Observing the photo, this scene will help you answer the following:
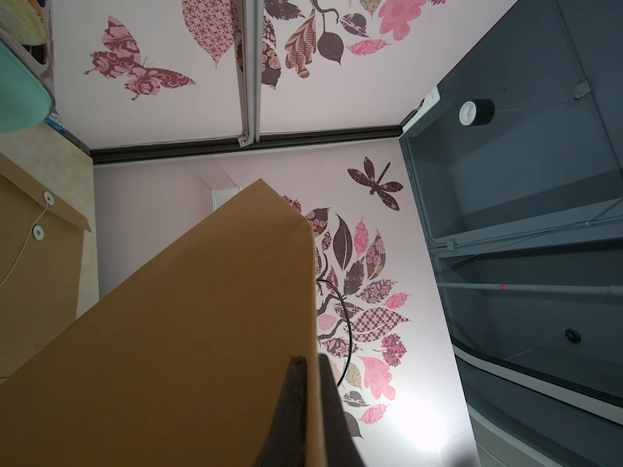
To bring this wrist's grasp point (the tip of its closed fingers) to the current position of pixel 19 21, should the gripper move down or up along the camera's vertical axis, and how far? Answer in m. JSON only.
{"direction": "up", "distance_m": 0.206}

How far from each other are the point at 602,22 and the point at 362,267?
8.277 ft

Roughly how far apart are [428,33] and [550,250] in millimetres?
2562

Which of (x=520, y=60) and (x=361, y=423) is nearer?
(x=361, y=423)

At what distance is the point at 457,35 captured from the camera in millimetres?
564

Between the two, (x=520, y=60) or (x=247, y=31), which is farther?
(x=520, y=60)

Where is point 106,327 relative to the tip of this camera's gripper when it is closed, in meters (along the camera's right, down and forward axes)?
(-0.110, 0.001, 0.045)

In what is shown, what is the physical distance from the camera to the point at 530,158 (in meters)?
2.361

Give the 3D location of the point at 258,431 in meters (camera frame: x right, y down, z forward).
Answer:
(-0.020, 0.069, 0.100)

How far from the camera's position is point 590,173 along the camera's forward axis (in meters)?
1.980

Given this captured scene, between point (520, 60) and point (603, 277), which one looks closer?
point (603, 277)

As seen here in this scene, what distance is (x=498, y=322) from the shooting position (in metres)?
2.866

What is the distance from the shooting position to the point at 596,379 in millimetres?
2152

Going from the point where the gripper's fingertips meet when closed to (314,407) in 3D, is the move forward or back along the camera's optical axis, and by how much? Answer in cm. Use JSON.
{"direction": "back", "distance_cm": 2.6}

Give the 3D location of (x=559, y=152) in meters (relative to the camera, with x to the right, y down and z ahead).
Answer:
(1.993, -0.615, 2.146)

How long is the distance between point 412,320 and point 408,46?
689 millimetres

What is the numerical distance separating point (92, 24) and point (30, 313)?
437 millimetres

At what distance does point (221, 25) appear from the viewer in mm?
439

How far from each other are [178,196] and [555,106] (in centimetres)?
284.5

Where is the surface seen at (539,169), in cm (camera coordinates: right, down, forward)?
(196.4, -52.4, 230.0)

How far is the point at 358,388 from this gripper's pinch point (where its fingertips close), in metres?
0.767

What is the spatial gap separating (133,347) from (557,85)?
3.043 metres

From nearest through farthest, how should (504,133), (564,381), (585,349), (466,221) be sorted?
(564,381)
(585,349)
(504,133)
(466,221)

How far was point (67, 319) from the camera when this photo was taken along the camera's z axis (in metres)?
0.481

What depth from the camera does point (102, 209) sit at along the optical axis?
683 millimetres

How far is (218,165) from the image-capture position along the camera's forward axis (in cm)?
77.6

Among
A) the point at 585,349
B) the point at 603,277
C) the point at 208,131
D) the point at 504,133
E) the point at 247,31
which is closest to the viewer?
the point at 247,31
